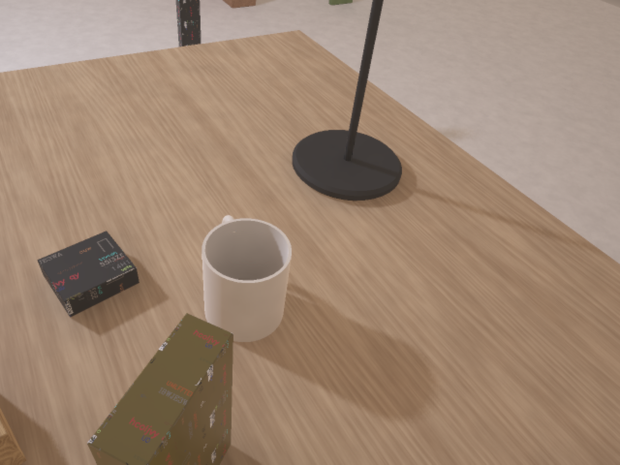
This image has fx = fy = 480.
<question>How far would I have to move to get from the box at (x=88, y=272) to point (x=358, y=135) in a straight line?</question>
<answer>Best guess: 46.7cm.</answer>
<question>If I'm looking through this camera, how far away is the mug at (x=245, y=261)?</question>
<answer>Maybe 53.5cm.</answer>
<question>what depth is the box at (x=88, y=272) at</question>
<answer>The depth is 50.4cm.</answer>
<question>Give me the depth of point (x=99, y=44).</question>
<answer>That's 246.3cm.</answer>
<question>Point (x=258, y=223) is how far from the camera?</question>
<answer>Roughly 49.5cm.</answer>
